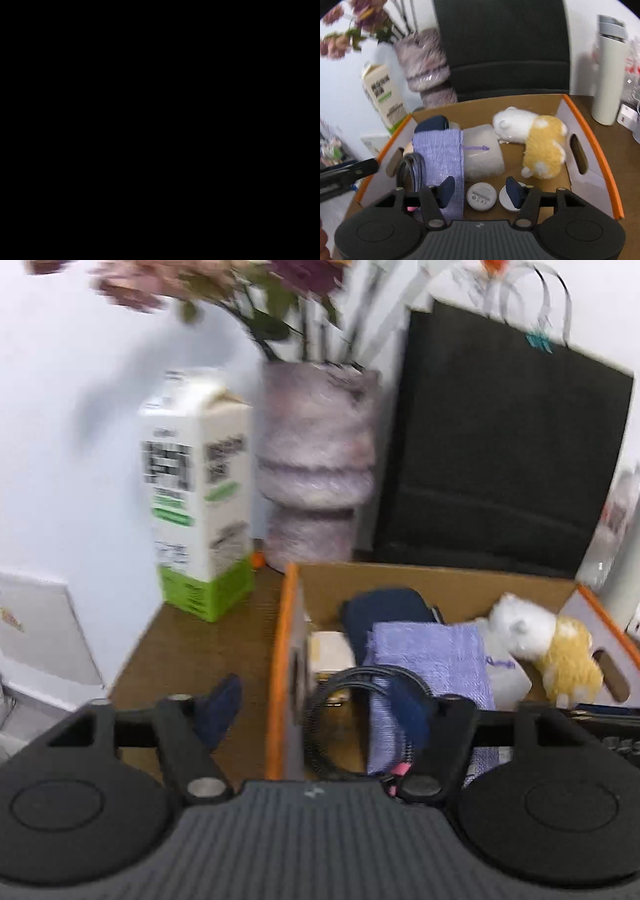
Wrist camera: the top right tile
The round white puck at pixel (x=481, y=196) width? Approximately 42 millimeters.
